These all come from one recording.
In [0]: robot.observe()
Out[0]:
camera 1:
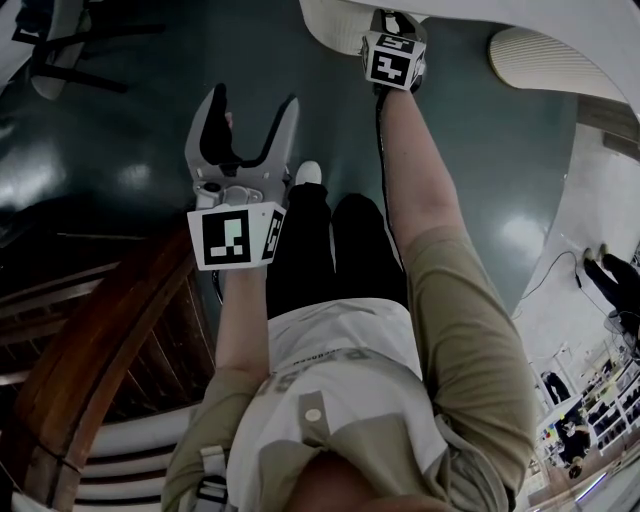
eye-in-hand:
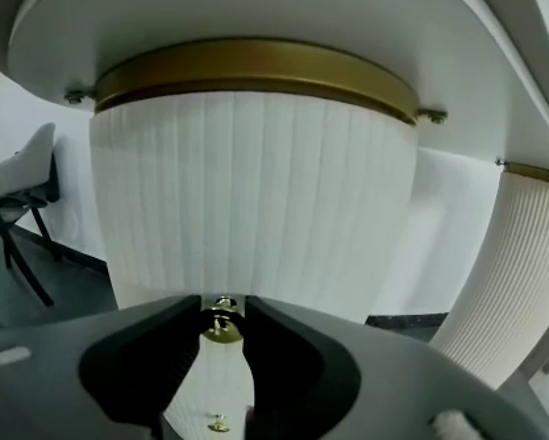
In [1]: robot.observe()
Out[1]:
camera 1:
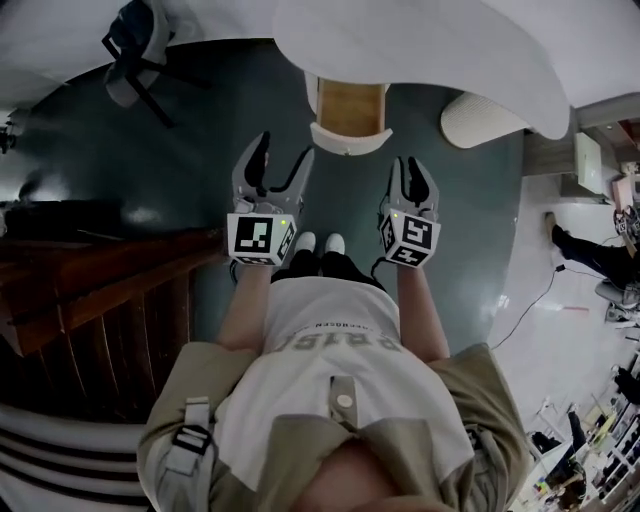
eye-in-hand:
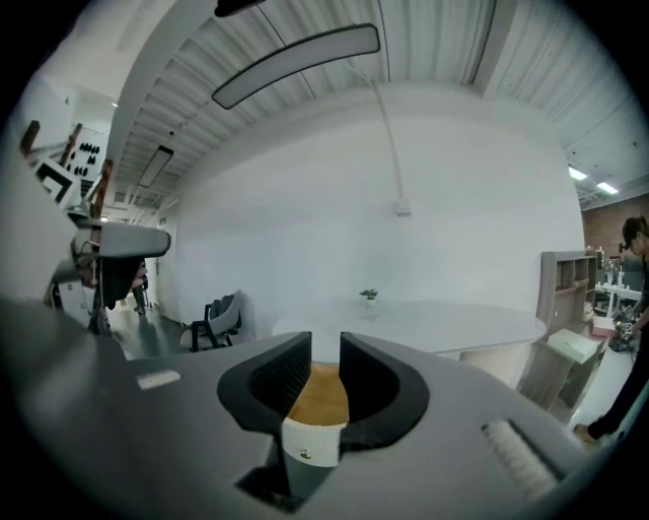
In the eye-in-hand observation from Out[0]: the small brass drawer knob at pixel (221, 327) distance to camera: 3.9 inches
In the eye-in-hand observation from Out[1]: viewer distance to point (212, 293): 55.5 inches
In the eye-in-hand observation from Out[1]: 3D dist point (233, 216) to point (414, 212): 58.9 inches
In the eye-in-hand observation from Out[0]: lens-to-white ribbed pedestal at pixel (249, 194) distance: 3.6 inches
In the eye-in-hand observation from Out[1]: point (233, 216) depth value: 51.2 inches
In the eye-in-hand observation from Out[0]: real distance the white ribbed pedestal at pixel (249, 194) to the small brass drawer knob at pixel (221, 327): 2.9 inches
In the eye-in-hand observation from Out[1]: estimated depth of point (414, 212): 32.6 inches
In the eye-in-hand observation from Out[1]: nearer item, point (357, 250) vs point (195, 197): Point (357, 250)
